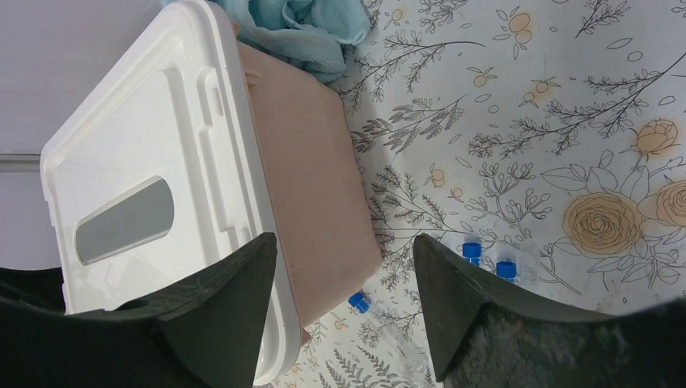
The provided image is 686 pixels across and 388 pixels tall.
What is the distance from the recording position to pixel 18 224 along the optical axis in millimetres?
670

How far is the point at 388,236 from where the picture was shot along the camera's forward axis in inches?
11.75

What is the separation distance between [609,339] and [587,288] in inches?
8.54

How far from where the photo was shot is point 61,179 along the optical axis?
1.004 feet

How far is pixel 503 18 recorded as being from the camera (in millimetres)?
235

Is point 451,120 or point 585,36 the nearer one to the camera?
point 585,36

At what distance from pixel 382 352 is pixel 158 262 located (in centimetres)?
20.2

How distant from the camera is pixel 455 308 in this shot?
0.092 m

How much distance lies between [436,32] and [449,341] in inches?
9.30

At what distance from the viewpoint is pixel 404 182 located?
11.26 inches

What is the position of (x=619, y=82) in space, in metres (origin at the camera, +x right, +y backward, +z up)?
(0.160, -0.202, 0.068)

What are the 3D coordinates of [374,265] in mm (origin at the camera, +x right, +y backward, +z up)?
(23, -290, -56)

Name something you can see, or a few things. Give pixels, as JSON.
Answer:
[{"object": "crumpled light-blue cloth", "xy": [299, 28]}]

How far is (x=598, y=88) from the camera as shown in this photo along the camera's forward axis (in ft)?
0.683

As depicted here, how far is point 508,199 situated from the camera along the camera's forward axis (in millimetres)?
242

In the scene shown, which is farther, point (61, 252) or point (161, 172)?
point (61, 252)

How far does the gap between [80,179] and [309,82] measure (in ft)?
0.660

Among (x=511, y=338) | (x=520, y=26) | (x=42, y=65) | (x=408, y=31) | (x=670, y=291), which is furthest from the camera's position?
(x=42, y=65)
